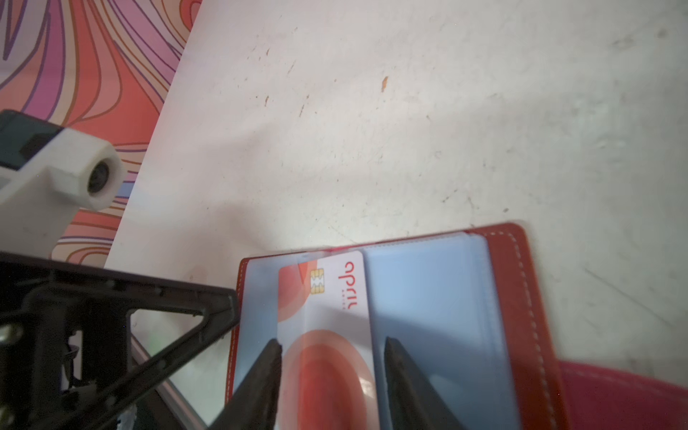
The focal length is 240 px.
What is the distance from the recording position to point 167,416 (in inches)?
6.87

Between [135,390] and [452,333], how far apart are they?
0.373 feet

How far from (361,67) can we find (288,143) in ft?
0.231

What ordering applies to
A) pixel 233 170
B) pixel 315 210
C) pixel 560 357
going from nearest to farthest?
pixel 560 357
pixel 315 210
pixel 233 170

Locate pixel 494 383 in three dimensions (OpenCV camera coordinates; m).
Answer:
(0.053, 0.051, 0.077)

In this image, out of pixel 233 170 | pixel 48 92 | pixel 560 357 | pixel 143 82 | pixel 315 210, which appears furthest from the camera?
pixel 143 82

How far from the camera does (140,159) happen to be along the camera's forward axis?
45.6cm

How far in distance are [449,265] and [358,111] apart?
10.1 centimetres

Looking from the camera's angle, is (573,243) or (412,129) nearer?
(573,243)

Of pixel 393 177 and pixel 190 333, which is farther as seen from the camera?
pixel 393 177

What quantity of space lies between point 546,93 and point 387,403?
0.129m

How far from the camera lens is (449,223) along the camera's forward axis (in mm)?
102

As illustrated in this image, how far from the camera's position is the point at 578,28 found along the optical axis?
9.4cm

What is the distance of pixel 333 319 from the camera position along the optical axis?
0.364ft

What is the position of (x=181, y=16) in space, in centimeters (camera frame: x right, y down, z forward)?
(-30.7, -38.5, 50.0)

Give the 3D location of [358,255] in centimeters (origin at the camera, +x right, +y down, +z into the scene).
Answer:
(1.3, 1.8, 11.3)

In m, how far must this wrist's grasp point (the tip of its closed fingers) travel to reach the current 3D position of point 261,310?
0.061

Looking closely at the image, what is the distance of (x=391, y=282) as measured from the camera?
0.339 feet

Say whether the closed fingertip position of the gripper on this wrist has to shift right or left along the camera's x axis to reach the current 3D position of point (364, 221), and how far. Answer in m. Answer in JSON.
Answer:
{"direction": "right", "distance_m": 0.019}

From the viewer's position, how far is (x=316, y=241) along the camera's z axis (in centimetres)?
14.2

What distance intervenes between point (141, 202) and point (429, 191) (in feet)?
1.335

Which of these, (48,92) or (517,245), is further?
(48,92)

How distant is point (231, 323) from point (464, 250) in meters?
0.102

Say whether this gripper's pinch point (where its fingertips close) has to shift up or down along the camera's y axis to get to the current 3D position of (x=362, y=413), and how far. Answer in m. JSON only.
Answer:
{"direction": "down", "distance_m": 0.023}

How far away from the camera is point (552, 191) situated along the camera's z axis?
3.37 inches

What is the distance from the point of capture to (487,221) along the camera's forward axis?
0.095 m

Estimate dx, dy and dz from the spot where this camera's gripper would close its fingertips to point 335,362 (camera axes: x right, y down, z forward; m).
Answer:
(0.004, 0.010, 0.011)
